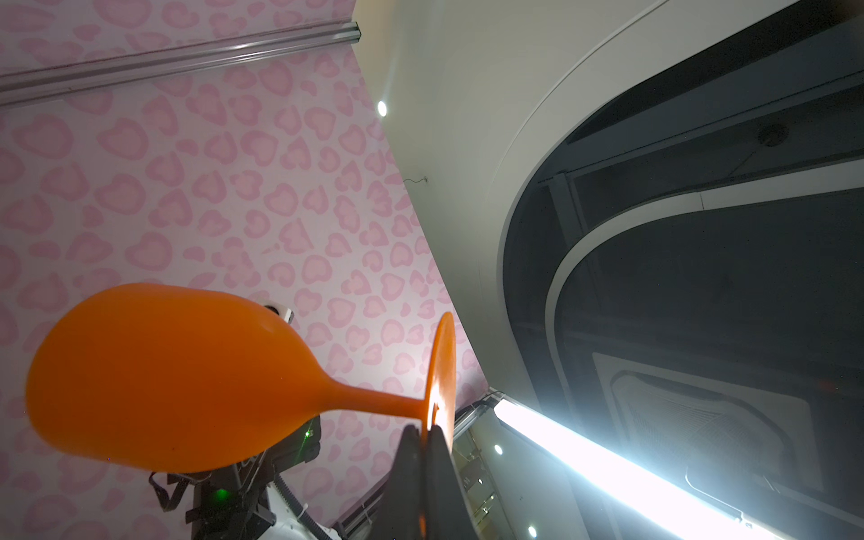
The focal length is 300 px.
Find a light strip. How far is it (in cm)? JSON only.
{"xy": [655, 497], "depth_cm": 50.4}
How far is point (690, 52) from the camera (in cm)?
110.3
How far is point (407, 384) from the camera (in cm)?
84.3
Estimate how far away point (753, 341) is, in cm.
144.5
